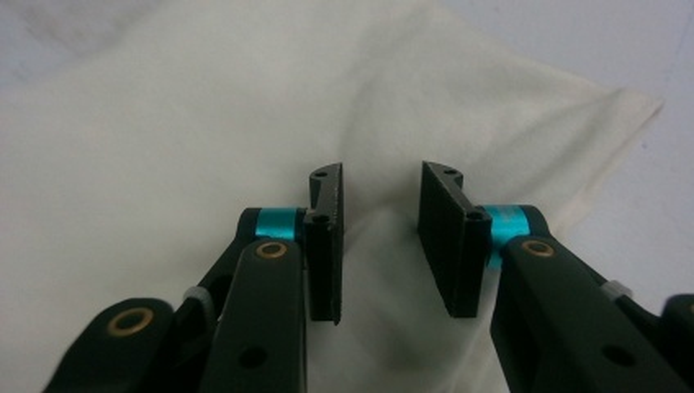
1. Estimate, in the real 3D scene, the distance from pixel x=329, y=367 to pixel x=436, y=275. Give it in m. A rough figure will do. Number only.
0.04
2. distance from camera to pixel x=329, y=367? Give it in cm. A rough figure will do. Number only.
10
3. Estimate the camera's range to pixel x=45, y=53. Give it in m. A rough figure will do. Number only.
0.15
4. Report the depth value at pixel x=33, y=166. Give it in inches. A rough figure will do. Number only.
5
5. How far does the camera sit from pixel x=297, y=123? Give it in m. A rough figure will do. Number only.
0.14
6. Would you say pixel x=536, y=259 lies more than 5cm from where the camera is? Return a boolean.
True
